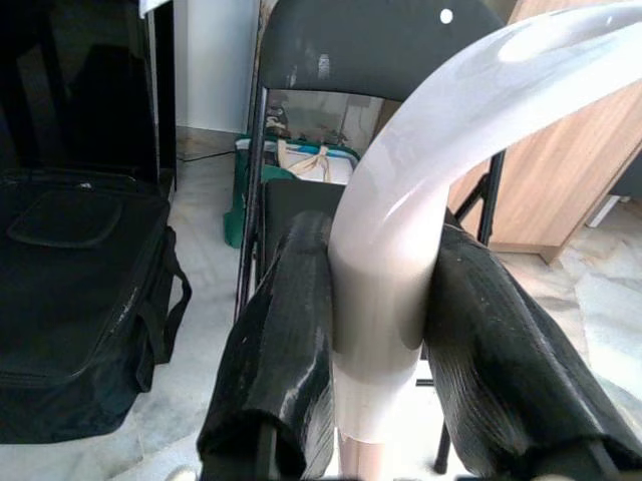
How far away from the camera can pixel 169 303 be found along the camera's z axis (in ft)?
2.758

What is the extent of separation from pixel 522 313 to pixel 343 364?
4.1cm

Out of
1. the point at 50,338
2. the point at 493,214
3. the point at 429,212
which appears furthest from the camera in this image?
the point at 493,214

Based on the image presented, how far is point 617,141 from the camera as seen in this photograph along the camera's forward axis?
1.103 m

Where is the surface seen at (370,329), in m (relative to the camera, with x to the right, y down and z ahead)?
(0.009, 0.018, 0.078)

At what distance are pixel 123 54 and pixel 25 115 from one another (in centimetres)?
25.3

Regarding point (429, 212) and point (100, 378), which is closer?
point (429, 212)

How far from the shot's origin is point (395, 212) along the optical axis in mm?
64

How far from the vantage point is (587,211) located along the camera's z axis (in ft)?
4.139

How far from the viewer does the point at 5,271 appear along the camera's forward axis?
65.8cm

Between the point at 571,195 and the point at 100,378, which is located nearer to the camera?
the point at 100,378

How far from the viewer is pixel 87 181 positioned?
88.9 centimetres

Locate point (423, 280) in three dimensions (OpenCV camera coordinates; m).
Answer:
(0.018, 0.008, 0.072)

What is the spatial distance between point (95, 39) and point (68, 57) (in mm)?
71

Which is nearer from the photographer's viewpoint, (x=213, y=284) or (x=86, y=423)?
(x=86, y=423)

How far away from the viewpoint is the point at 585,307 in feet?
4.105

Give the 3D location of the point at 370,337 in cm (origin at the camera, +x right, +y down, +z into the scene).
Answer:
(0.9, 2.0, 7.9)

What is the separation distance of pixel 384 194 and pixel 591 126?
1.239 meters

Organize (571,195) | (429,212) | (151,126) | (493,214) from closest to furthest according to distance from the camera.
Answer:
(429,212)
(493,214)
(151,126)
(571,195)

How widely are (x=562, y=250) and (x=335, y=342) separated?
1479mm

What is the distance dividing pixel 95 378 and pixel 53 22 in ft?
2.218

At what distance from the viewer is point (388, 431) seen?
0.348 ft

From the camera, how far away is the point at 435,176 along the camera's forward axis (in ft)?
0.198
